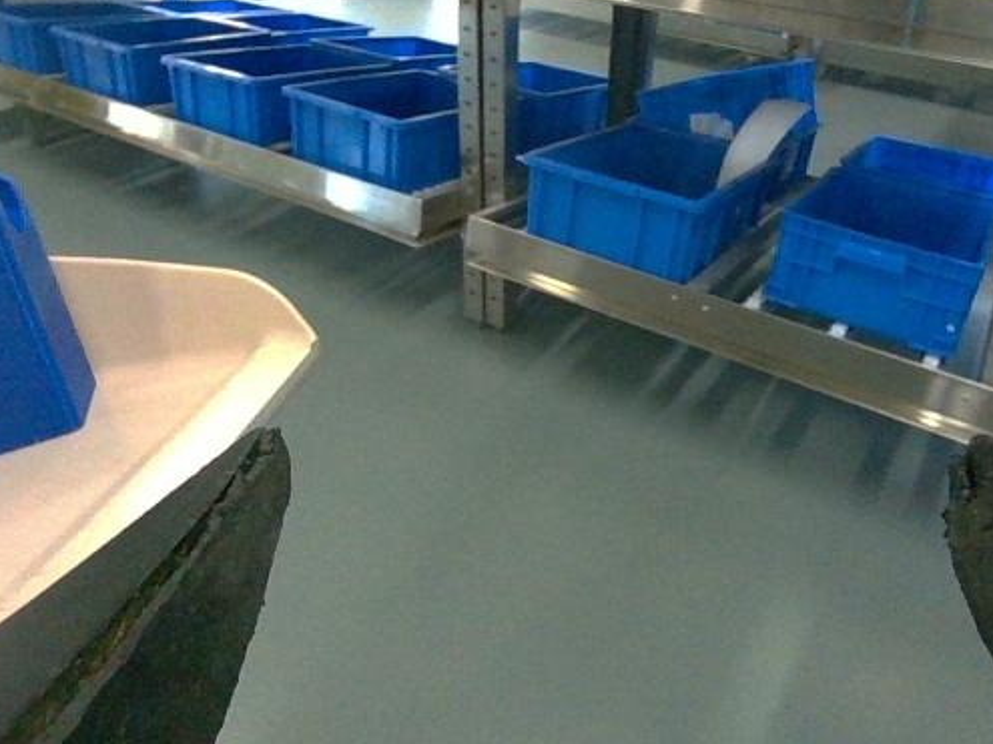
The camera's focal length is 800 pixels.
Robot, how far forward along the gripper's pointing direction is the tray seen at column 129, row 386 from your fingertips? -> The fingertips would draw even with the tray seen at column 129, row 386 after a forward move of 15.0 centimeters.
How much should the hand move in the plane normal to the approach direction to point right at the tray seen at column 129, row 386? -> The alignment correction needed for the tray seen at column 129, row 386 in the end effector's frame is 15.8 centimeters to the left and 10.7 centimeters down.
